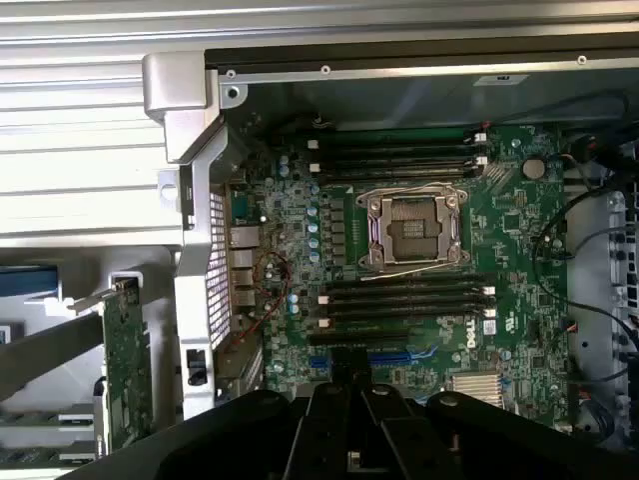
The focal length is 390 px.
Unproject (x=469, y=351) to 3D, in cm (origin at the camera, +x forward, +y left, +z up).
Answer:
(36.3, -14.0, -9.9)

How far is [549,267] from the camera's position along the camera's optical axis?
0.360 metres

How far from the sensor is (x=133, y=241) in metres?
0.376

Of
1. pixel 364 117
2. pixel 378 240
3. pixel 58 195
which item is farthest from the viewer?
pixel 58 195

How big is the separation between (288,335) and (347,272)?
0.080m

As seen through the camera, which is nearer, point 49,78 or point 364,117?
point 364,117

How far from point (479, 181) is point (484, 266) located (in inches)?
3.07

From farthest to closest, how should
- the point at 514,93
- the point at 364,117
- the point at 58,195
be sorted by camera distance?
the point at 58,195 → the point at 364,117 → the point at 514,93

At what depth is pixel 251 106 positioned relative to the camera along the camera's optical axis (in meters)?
0.252

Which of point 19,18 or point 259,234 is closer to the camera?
point 259,234

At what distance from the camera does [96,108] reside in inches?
14.71

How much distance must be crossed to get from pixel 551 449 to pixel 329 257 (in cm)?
28.3

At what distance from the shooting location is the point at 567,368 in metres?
0.362

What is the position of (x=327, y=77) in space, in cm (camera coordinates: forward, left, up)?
(20.9, -0.5, 8.9)

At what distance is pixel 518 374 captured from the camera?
0.363m

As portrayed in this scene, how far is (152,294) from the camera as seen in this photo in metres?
0.352

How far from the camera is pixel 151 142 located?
0.374 meters

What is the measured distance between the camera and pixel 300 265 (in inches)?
14.14

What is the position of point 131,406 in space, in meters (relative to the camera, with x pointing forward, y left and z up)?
(0.328, 0.158, -0.136)

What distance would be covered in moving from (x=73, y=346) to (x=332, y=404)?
30.1cm

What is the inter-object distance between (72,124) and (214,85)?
248 mm

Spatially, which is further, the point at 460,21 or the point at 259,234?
the point at 460,21

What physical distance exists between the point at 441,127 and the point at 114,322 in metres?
0.321
